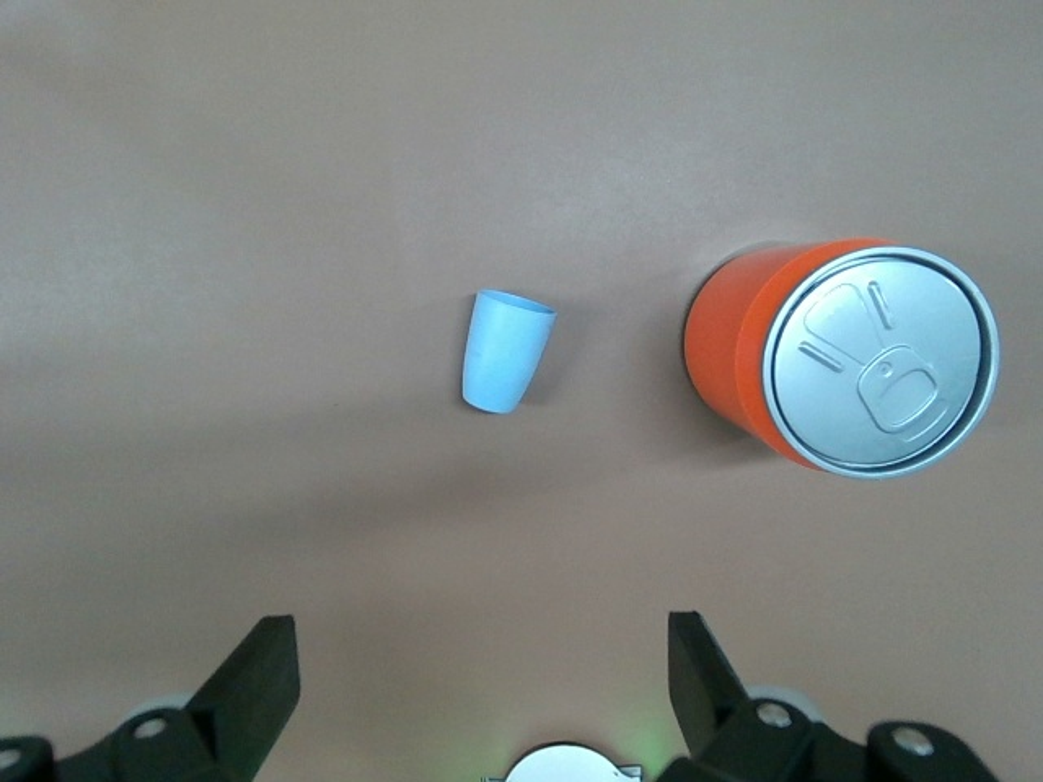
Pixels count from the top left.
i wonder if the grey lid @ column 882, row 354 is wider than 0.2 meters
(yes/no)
No
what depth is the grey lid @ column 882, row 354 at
The grey lid @ column 882, row 354 sits about 0.441 meters away.
